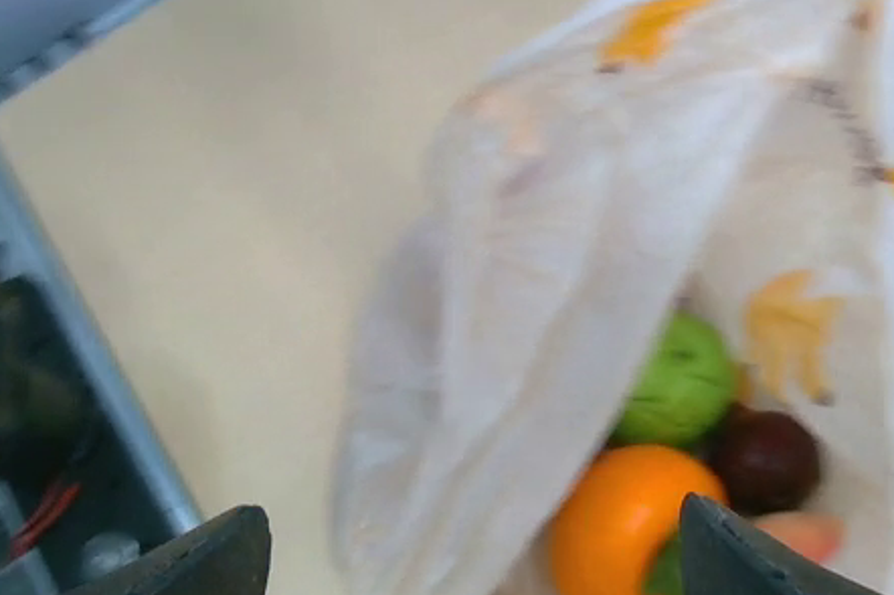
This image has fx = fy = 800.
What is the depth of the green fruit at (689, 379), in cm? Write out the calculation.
Physical size ≈ 5.4 cm
Endpoints: (659, 441), (715, 329)
Size in pixels = √((715 - 659)² + (441 - 329)²) = 125 px
Distance from the camera = focal length × physical size / size in pixels = 800 × 5.4 / 125 = 34.6 cm
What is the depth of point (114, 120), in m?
0.50
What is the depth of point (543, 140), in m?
0.26
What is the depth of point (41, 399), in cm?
38.6
